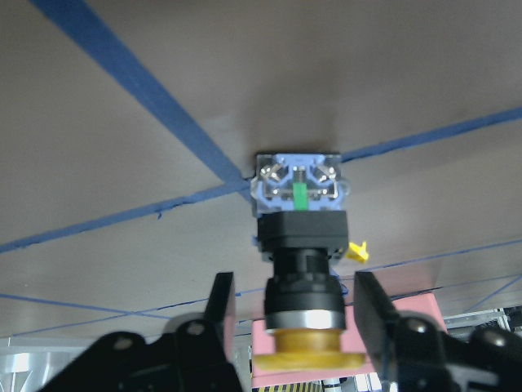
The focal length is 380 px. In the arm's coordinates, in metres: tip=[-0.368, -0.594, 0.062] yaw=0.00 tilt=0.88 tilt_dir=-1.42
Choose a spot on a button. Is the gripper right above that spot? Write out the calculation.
Button: at (300, 244)
Where the gripper would land: (270, 174)
Error right in the picture ≈ 0.002 m
Error up in the picture ≈ 0.032 m (measured in the arm's xy plane; from this camera angle, the point appears below the landing spot)
Picture right, in the arm's axes = (cos(yaw), sin(yaw)) = (cos(0.00), sin(0.00)) = (1.000, 0.000)
Picture up, in the arm's axes = (-sin(yaw), cos(yaw)) = (0.000, 1.000)
Move = error right × picture right + error up × picture up = 0.002 × (1.000, 0.000) + 0.032 × (0.000, 1.000) = (0.002, 0.032) m
New position = tip + move = (-0.368, -0.594) + (0.002, 0.032) = (-0.366, -0.562) m
Distance to move = √(0.002² + 0.032²) = 0.032 m
Lined up (within 0.02 m)? 0.032 ≥ 0.02, so no
